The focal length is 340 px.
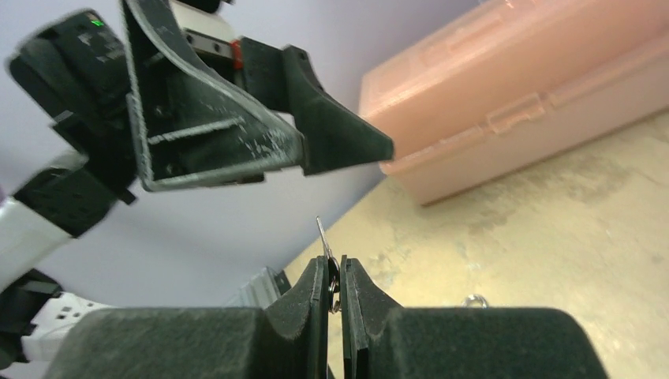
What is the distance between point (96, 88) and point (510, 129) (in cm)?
48.1

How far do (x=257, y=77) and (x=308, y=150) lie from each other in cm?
6.1

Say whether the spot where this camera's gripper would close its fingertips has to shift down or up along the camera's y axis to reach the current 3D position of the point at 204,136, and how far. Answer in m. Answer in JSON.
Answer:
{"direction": "up", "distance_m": 0.054}

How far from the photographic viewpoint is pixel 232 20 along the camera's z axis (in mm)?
583

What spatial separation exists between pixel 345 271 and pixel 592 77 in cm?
49.4

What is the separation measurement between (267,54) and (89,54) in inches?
4.64

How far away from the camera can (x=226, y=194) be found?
67.6cm

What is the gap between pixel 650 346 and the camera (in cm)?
31.2

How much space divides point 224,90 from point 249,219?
0.583 meters

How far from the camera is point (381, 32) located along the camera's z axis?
690mm

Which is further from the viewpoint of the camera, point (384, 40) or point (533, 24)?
point (384, 40)

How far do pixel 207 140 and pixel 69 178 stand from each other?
0.166 meters

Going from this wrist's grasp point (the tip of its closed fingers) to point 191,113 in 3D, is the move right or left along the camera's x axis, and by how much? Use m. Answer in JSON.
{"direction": "left", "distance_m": 0.072}

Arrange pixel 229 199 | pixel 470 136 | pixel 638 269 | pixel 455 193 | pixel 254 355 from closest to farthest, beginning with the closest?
pixel 254 355 → pixel 638 269 → pixel 470 136 → pixel 455 193 → pixel 229 199

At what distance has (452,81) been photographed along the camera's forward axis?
0.470m

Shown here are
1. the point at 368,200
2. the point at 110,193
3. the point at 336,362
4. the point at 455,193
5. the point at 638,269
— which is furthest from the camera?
the point at 368,200

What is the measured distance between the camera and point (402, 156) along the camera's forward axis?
0.544 meters

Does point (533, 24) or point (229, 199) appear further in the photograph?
point (229, 199)

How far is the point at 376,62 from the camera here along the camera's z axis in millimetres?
706

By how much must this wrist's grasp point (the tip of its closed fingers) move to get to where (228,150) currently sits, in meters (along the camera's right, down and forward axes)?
(-0.051, -0.047, 0.012)

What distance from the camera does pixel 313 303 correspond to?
0.087 metres

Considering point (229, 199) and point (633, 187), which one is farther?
point (229, 199)

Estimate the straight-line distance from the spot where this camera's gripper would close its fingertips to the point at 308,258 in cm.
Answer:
58.0

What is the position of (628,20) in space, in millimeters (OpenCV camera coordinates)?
(341, -205, 402)

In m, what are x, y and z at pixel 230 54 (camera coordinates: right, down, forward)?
(-0.073, -0.093, 0.225)

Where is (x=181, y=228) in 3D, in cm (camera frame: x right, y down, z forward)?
(-31.2, 6.7, 66.6)

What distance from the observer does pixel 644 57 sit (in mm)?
419
